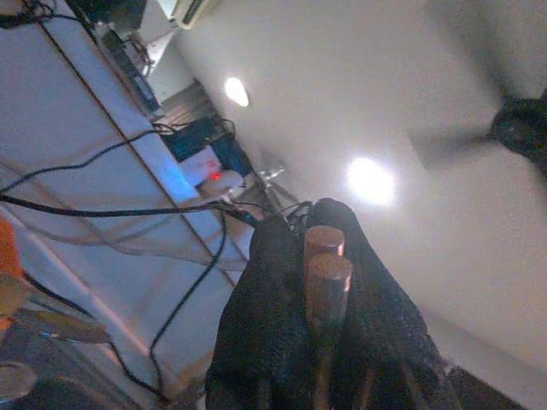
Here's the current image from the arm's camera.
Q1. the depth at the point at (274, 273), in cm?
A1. 6.9 cm.

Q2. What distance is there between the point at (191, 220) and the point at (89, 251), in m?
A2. 0.135 m.

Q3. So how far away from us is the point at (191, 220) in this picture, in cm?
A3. 47.7 cm.

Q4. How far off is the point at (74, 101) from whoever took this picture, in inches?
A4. 15.5 in.

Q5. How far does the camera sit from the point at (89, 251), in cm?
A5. 44.4 cm.

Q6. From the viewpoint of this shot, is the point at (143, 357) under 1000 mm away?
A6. Yes.

